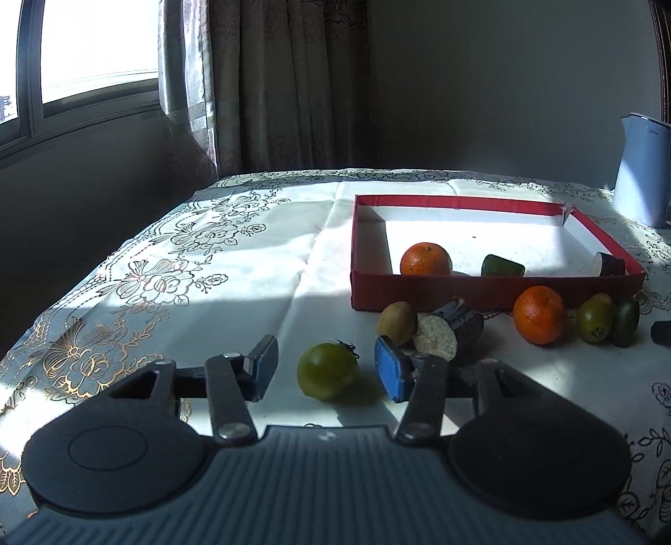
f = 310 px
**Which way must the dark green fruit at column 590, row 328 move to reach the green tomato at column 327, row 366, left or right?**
left

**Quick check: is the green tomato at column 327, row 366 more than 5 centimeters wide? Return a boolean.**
false

